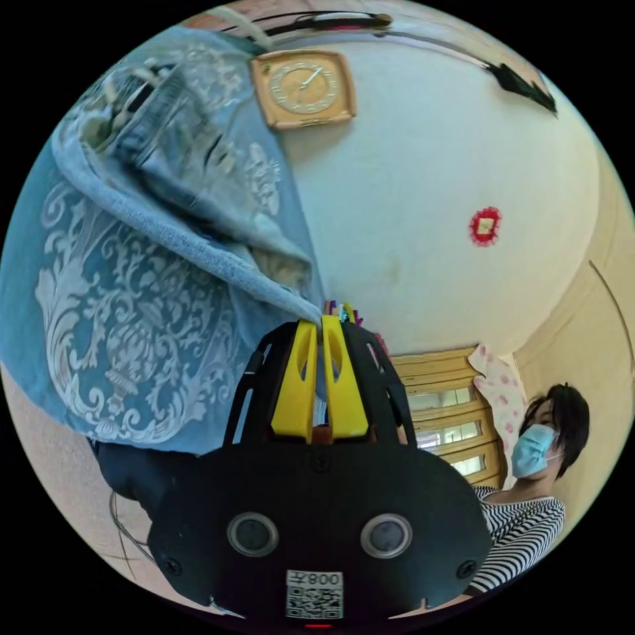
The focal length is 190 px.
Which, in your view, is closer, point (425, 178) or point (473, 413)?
point (425, 178)

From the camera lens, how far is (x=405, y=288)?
113.3 centimetres

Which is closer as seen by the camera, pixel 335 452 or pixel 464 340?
pixel 335 452

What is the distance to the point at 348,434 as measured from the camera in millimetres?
61

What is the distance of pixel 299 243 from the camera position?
0.750 m

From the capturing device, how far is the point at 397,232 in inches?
33.59

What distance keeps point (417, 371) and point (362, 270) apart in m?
1.190

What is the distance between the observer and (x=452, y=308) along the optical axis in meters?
1.213

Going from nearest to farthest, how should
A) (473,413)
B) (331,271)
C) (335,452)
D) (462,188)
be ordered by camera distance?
1. (335,452)
2. (462,188)
3. (331,271)
4. (473,413)

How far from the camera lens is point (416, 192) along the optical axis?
0.676 meters

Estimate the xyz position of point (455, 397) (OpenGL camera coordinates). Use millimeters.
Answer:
(1360, -752, -1489)

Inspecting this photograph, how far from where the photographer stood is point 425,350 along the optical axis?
168.3 centimetres

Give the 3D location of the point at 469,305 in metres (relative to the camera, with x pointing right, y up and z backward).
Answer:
(1.158, 0.139, -1.158)

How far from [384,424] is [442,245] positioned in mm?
1147

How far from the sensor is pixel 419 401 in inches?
61.45

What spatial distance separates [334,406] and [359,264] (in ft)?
3.487

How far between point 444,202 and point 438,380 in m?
1.536

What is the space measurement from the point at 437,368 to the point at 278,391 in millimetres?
1959

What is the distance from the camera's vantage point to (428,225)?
794 mm

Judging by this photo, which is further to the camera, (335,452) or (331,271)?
(331,271)

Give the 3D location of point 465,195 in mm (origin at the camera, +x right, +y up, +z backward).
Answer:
(731, 642, -618)

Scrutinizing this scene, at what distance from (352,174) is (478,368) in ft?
6.518

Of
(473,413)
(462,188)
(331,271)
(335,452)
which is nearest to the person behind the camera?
(335,452)
